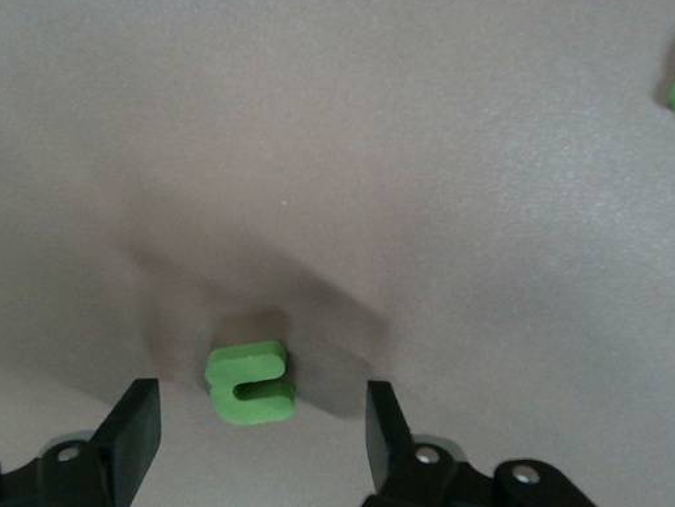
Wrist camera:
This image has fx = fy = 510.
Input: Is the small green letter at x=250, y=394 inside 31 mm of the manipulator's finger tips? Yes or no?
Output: Yes
